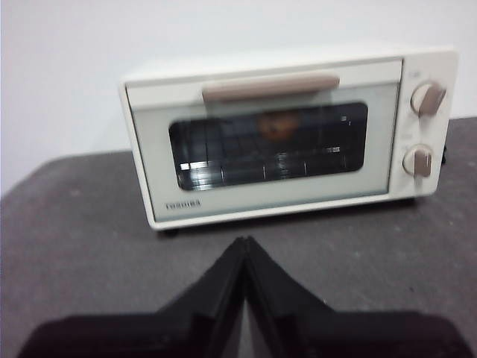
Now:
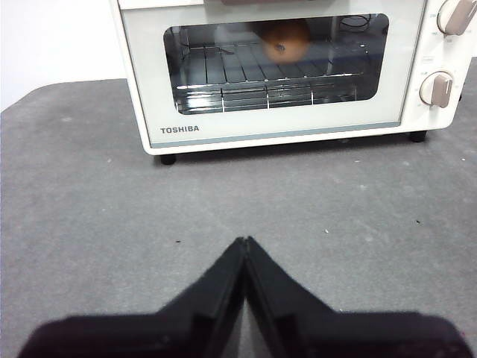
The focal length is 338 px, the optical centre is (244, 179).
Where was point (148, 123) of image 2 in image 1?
[153, 200]
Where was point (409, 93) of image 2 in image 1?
[393, 165]
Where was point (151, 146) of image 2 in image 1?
[156, 221]
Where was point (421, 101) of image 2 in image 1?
[405, 172]
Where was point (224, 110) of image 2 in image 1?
[224, 184]
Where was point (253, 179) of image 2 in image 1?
hidden
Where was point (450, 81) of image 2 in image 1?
[429, 154]
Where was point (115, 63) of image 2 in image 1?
[122, 136]
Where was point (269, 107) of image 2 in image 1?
[266, 179]
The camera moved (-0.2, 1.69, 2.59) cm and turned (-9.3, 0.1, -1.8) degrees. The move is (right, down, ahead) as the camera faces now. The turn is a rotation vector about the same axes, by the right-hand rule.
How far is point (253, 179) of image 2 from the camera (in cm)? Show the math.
Same point in image 1: hidden, so can't triangulate
Estimated depth ≈ 38.1 cm
